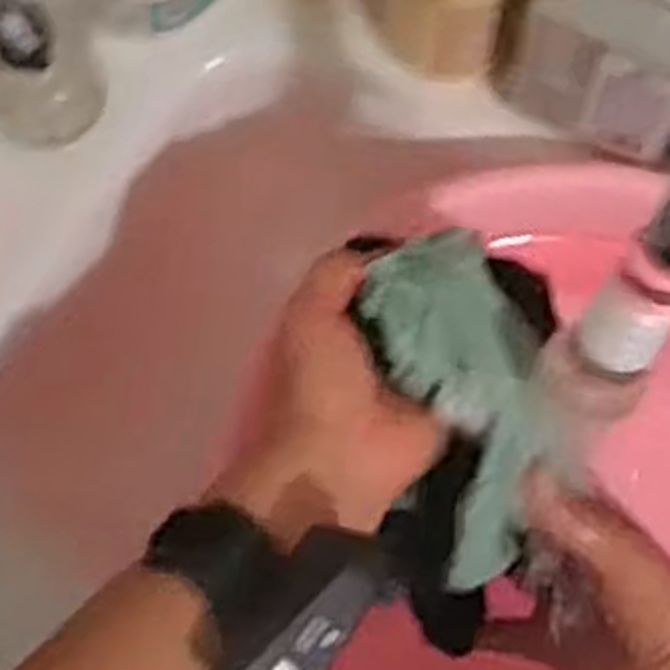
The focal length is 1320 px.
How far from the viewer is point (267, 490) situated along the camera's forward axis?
1.677 feet

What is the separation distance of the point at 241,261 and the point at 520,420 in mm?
282

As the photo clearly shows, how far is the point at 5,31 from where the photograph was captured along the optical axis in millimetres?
643

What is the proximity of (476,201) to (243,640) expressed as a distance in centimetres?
32.5

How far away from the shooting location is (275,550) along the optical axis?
1.605ft

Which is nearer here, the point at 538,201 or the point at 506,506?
the point at 506,506

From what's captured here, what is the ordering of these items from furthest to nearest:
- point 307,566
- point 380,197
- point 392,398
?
1. point 380,197
2. point 392,398
3. point 307,566

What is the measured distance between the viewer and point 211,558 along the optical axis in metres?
0.49

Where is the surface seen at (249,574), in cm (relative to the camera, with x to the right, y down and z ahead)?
(-3.1, 8.7, 48.5)

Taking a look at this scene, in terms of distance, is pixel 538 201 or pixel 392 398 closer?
pixel 392 398

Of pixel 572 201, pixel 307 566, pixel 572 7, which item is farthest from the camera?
pixel 572 201

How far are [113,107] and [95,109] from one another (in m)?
0.01

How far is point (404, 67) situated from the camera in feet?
2.49

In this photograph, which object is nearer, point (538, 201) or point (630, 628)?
point (630, 628)

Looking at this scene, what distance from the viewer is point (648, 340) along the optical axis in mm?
480

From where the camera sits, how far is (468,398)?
0.55 metres

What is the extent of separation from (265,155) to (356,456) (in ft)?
0.97

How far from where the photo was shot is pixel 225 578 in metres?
0.48

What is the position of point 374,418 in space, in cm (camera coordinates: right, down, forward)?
(1.6, 3.3, 53.6)

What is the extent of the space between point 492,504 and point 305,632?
0.418 ft

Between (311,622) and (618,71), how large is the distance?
0.33 m

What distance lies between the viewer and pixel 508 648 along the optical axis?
25.74 inches

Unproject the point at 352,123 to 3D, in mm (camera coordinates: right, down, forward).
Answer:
(10, -125, 775)
